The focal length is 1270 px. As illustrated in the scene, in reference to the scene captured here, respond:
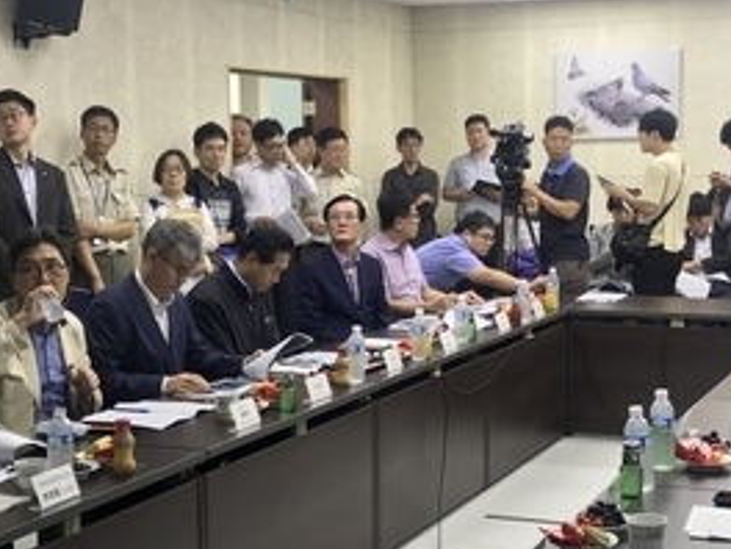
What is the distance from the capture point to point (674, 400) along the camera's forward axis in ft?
19.2

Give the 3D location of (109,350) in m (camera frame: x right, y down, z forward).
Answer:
(-0.81, 0.24, 4.07)

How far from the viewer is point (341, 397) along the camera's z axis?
158 inches

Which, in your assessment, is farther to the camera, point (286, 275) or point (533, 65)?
point (533, 65)

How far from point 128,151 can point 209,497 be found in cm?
412

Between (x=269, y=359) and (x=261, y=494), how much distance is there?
0.56m

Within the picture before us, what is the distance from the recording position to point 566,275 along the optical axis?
6739mm

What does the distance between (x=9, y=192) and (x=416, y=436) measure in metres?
2.43

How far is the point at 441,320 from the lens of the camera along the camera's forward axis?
5027 millimetres

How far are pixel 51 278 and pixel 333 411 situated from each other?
0.99m

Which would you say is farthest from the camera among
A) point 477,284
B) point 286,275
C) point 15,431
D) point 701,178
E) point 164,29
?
point 701,178

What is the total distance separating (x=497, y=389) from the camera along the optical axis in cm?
533

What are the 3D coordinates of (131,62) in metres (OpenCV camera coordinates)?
(-1.29, -1.17, 7.19)

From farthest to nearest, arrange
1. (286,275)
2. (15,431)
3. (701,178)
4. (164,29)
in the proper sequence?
1. (701,178)
2. (164,29)
3. (286,275)
4. (15,431)

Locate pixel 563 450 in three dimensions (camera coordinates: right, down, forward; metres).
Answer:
(0.94, 0.84, 5.98)

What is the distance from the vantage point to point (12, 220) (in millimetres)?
5946

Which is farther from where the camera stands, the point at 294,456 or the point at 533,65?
the point at 533,65

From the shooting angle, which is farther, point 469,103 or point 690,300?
point 469,103

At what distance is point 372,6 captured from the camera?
33.2ft

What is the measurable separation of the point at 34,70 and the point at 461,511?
125 inches

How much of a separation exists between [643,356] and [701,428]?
235 centimetres

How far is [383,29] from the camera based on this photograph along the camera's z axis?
10.3 m

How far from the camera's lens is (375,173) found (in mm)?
10051
